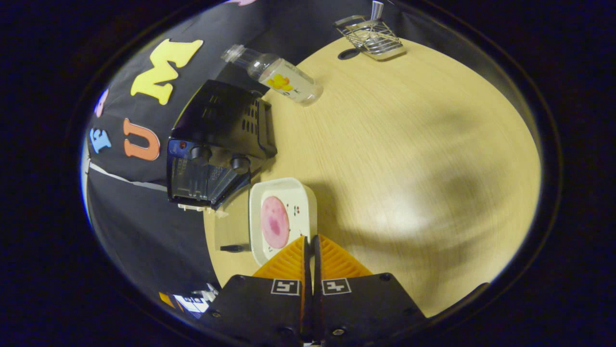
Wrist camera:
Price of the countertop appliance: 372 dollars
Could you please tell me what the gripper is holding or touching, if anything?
It doesn't appear to hold anything
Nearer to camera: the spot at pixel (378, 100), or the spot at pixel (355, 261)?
the spot at pixel (355, 261)
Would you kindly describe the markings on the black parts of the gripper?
Black-and-white square markers
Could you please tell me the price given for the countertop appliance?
The price given for the countertop appliance is 372 dollars.
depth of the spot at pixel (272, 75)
0.170 meters
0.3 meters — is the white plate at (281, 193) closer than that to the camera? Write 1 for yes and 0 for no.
1
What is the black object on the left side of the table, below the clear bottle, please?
A toaster oven
